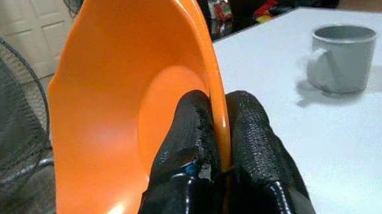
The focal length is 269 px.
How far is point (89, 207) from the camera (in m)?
0.184
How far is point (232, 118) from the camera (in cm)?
7.5
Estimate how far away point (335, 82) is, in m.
0.377
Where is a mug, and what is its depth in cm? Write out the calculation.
Pixel: (340, 58)
Endpoints: (311, 54), (371, 63)
Span in the image = √((371 − 311)² + (63 − 54)²) = 61 px
Physical span ≈ 7.9 cm
Depth = focal length × physical span ÷ span in the image = 269 × 7.9 ÷ 61 = 34.8 cm
